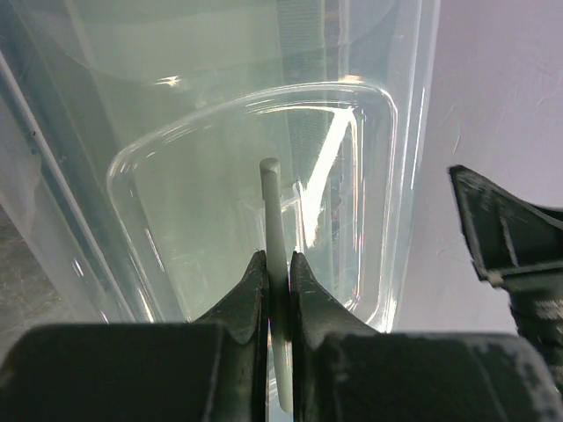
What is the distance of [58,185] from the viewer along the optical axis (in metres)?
0.30

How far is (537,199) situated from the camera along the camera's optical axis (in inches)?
25.94

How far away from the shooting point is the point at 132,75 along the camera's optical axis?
0.28 m

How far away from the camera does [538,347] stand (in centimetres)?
28.8

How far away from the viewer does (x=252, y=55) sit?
0.31 meters

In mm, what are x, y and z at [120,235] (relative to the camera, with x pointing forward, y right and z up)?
(339, -164, -23)

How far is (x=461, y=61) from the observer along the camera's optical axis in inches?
26.92

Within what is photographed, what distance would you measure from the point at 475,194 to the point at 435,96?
544 millimetres

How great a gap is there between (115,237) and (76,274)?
0.06 meters

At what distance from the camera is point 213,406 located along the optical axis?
0.03 metres

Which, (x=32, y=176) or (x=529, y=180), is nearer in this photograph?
(x=32, y=176)

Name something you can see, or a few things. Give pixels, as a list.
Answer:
- thin pale strip (271, 189)

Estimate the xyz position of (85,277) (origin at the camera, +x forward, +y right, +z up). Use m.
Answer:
(0.349, -0.205, -0.067)

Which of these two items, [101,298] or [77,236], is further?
[101,298]

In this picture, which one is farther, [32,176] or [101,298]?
[101,298]

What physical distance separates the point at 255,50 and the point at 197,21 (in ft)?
0.18

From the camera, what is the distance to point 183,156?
322mm

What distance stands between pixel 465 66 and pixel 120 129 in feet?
2.19
